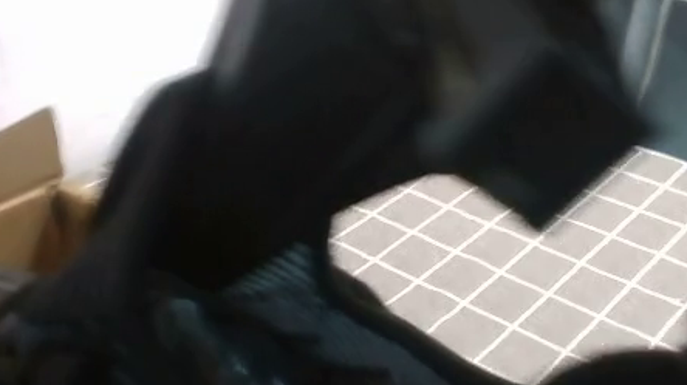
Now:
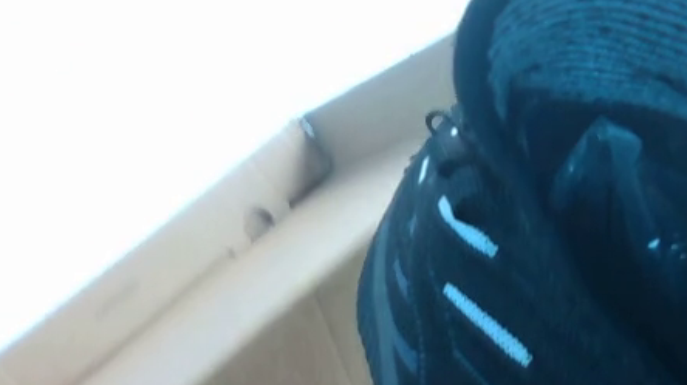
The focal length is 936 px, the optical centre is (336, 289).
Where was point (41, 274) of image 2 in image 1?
out of view
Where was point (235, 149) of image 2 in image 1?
out of view
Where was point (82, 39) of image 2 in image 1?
out of view
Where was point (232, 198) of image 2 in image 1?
out of view
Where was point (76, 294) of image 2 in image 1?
out of view
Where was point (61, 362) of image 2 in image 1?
out of view
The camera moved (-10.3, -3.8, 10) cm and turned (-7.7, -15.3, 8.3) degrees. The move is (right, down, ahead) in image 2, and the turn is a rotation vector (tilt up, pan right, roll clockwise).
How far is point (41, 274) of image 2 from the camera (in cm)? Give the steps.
Same point in image 1: out of view, so can't triangulate
Depth by eye ≈ 51.5 cm
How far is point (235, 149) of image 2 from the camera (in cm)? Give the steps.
Same point in image 1: out of view, so can't triangulate
Depth by eye ≈ 56.7 cm
